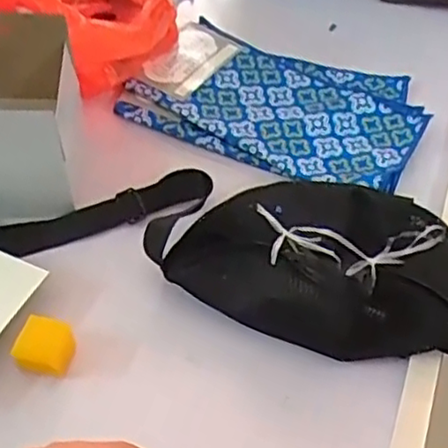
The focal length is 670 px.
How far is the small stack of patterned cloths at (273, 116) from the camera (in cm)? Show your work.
Edge pixels: (128, 82), (409, 160)
True size ≈ 31.4 cm
Apparent size = √((409 − 128)² + (160 − 82)²) = 292 px
Distance = focal length × true size / apparent size = 670 × 31.4 / 292 = 72.0 cm
